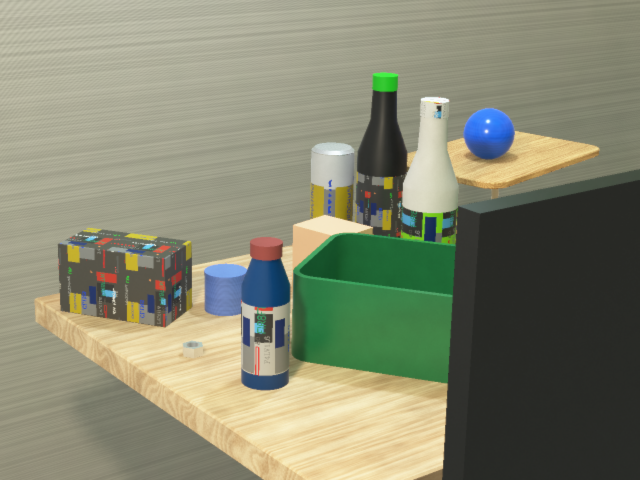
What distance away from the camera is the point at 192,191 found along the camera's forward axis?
1.905 metres

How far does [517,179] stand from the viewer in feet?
4.894

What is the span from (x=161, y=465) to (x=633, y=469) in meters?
1.169

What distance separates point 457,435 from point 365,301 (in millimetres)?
371

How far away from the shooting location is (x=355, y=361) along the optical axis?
1217mm

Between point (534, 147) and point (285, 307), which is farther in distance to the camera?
point (534, 147)

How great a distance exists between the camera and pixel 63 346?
1.836 meters

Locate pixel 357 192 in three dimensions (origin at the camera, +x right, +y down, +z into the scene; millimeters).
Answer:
(45, -57, 1502)

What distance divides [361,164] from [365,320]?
32.9 cm

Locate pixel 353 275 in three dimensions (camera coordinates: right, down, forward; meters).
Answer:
(0.036, 0.039, 1.363)

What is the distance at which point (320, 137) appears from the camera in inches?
79.92

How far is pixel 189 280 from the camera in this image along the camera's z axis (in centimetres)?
135.6

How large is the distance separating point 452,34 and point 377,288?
41.52 inches

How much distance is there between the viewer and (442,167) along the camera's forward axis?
133.2 centimetres

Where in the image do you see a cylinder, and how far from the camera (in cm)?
[223, 289], 134.1 cm

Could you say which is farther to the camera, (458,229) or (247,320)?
(247,320)

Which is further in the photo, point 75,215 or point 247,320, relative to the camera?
point 75,215

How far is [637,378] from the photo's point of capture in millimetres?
931

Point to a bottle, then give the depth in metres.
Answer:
[381, 162], 1.470 metres
